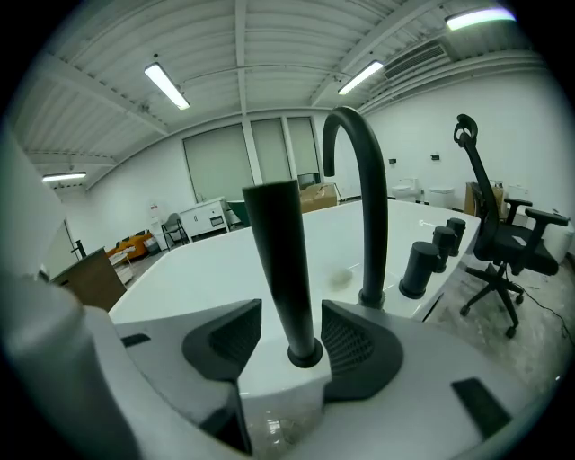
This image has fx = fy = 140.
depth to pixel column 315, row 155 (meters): 3.47
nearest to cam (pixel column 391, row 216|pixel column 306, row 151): pixel column 391, row 216
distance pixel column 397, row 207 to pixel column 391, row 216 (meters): 0.07
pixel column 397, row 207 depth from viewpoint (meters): 0.72
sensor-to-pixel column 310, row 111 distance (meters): 2.93
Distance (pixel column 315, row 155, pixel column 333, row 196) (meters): 1.99
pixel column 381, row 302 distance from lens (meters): 0.14
